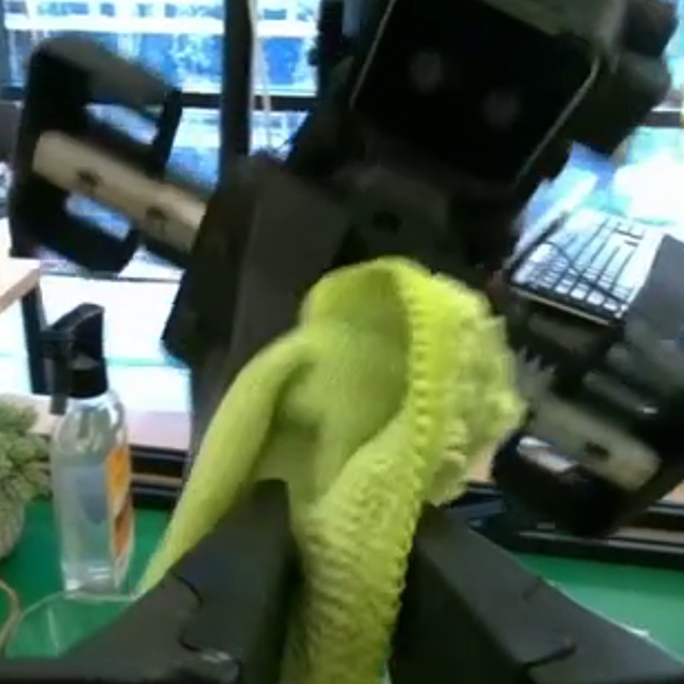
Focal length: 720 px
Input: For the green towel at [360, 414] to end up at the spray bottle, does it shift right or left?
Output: left
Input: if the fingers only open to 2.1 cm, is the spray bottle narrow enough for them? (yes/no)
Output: no
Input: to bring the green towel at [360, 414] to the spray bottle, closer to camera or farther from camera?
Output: farther
